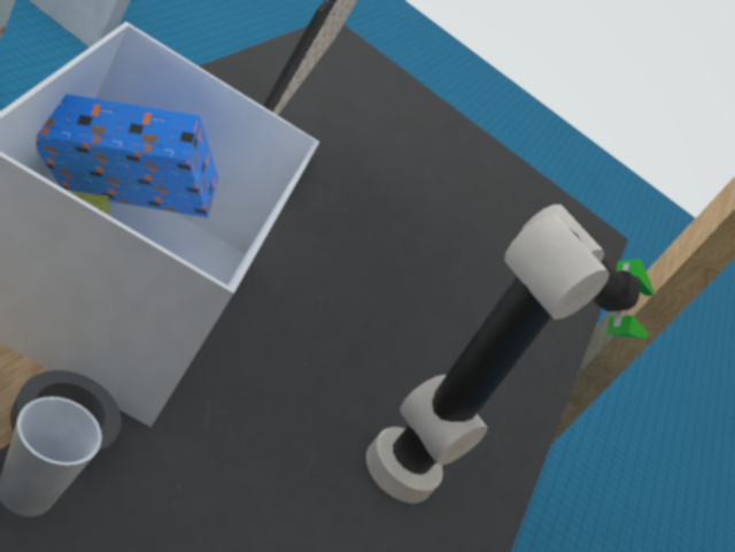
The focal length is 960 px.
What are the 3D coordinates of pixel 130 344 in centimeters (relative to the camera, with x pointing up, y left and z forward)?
(-7.3, 25.5, 103.3)

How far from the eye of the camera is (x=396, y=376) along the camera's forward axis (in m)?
1.404

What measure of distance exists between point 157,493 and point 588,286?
50.6 centimetres

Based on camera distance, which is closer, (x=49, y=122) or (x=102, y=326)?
(x=102, y=326)

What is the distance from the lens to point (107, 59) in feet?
4.165

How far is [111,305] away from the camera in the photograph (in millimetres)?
1010

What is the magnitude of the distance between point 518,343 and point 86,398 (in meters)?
0.478

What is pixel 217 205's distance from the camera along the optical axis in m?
1.386

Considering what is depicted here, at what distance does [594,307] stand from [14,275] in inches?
48.04

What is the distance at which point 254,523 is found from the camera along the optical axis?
106.8cm

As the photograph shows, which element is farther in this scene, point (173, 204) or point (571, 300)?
point (173, 204)

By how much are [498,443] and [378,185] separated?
59.9cm

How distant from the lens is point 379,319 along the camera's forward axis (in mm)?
1489

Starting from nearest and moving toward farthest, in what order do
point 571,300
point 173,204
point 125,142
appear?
point 571,300 < point 125,142 < point 173,204

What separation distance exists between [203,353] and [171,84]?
0.371 m

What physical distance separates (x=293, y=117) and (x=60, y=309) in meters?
0.893

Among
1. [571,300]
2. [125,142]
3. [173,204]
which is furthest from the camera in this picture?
[173,204]

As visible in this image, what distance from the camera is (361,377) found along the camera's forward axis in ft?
4.457

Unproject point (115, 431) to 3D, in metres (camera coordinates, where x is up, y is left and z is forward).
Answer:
(-0.166, 0.269, 1.026)

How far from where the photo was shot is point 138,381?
1057mm

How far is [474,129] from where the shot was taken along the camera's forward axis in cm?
227.6

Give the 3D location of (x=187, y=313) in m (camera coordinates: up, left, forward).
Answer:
(-0.039, 0.186, 0.998)

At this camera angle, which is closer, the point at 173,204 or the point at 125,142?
the point at 125,142
